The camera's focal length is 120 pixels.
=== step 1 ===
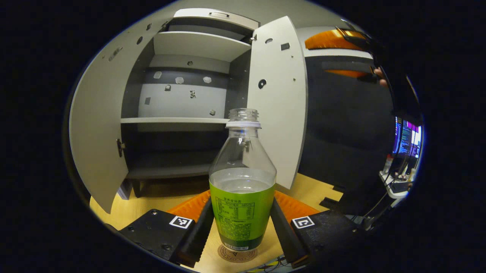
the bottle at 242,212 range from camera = 9 centimetres.
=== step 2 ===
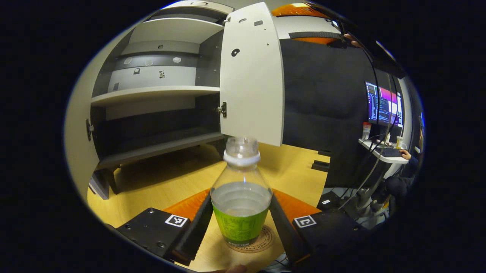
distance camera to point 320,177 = 35 centimetres.
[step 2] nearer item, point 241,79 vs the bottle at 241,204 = The bottle at 241,204.
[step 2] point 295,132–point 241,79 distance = 94 centimetres.
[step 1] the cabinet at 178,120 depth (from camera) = 33 centimetres.
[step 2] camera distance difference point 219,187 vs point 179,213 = 3 centimetres.
